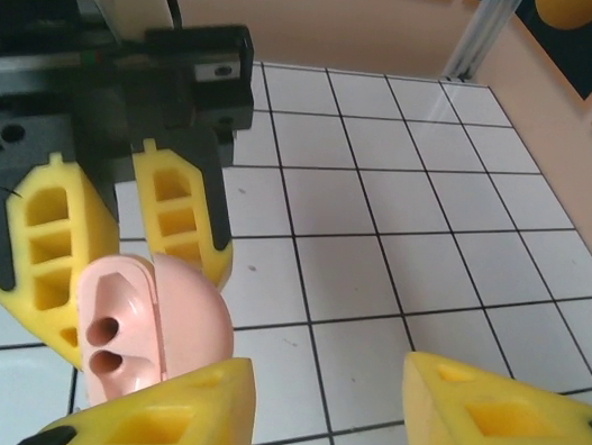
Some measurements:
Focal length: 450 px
1. What is the depth value of the spot at (39, 318)? (Unit: mm) Leave out the unit.
128
2. Work out how far the spot at (378, 351) is from the camera's viewpoint. (Unit: mm) Leave out the unit.
426
3. Would you say the spot at (276, 163) lies more than 230 mm from where the camera is? Yes or no?
Yes.
4. How far is it from the spot at (239, 100) over to the spot at (336, 424)? (Unit: mm) Leave out the unit.
320
5. What depth does the camera see the spot at (161, 301) at? (Unit: mm) Leave out the unit.
117
